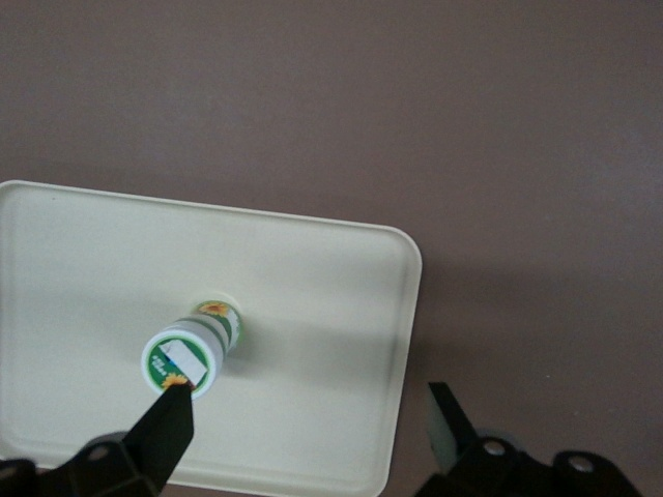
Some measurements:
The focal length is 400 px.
tool-frame planar TCP move to the tray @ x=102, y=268:
Left 8.0 inches; up 0.4 inches
lens-to-tray distance:
14.1 inches
